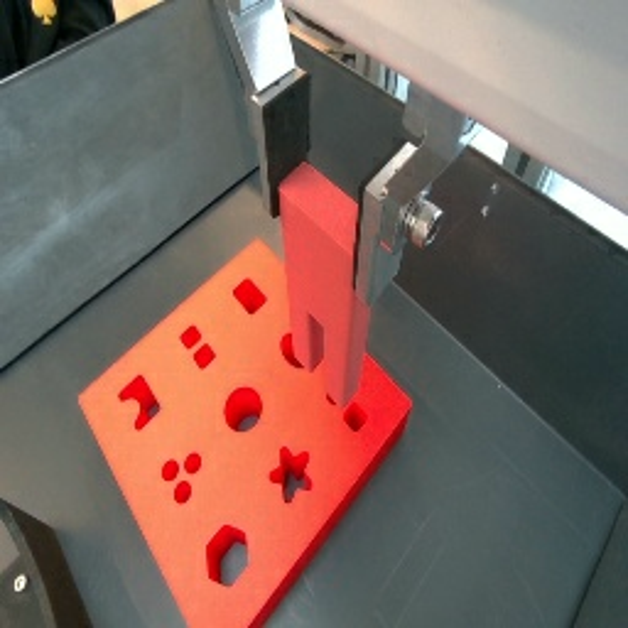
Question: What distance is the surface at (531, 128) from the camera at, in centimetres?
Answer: 6.5 cm

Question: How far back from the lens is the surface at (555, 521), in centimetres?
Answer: 35.0 cm

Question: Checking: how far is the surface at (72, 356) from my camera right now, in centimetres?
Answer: 44.4 cm

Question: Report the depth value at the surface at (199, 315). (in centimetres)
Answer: 40.6 cm

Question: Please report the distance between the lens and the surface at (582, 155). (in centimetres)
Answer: 6.1 cm

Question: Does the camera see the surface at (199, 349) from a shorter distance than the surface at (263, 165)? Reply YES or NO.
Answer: NO

